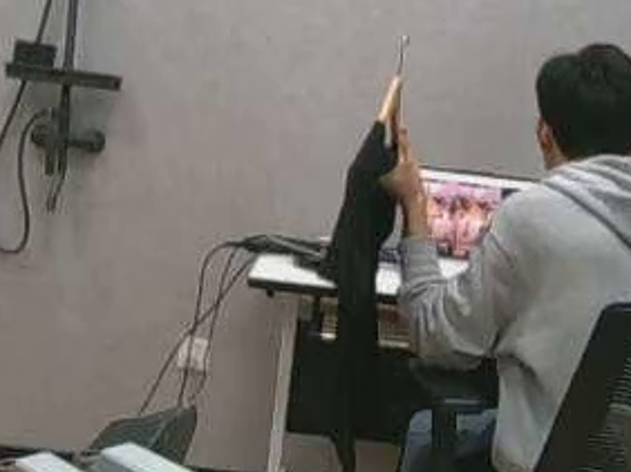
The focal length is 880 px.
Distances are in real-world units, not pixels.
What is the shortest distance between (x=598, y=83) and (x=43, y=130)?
1.512 metres

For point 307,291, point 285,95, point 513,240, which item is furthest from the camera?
point 285,95

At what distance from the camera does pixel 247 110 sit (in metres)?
2.380

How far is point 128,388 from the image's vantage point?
2.517 m

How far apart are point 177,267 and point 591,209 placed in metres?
1.384

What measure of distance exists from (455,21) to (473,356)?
3.931 feet

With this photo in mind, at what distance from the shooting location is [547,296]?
1.324m

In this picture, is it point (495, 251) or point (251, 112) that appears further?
point (251, 112)

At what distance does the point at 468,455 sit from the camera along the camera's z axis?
1.451 metres

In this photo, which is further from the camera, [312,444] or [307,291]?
[312,444]

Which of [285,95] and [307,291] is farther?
[285,95]

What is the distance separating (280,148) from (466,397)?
3.870 ft

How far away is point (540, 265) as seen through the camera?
1324 millimetres

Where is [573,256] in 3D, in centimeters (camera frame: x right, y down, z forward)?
(39.2, 3.1, 131.2)

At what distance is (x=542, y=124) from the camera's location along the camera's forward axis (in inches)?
59.33

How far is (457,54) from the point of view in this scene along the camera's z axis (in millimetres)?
2332

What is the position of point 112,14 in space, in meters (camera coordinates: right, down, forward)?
(-0.534, -0.589, 2.355)

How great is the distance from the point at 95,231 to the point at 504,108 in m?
1.166

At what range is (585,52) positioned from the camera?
1.446 meters

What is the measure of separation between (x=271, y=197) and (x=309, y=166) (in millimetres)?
135

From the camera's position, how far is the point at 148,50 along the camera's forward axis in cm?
236.6

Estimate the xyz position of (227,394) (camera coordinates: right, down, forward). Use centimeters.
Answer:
(-24.1, 44.1, 246.8)

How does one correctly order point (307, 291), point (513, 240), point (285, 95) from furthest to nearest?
1. point (285, 95)
2. point (307, 291)
3. point (513, 240)
